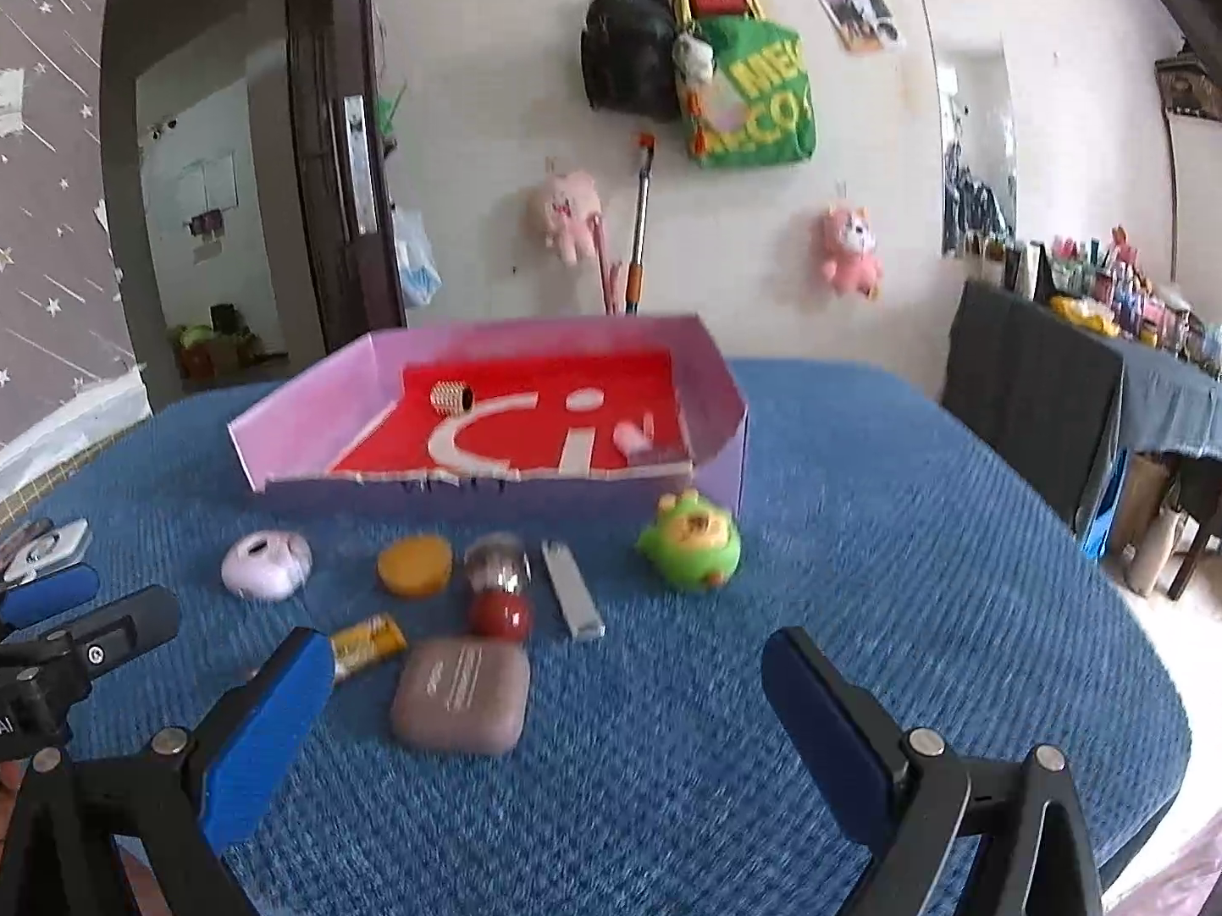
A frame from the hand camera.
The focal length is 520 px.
In this shot, the vertical image direction of the blue cloth @ 655,836 with respect to the brown eyeshadow case @ 461,695 is down.
For the green toy to get to the brown eyeshadow case @ 461,695, it must be dragged across the image to the left.
In camera directions, the blue cloth @ 655,836 must be moved to the green toy @ 693,543 by 0.030 m to the right, 0.085 m up and 0.086 m forward.
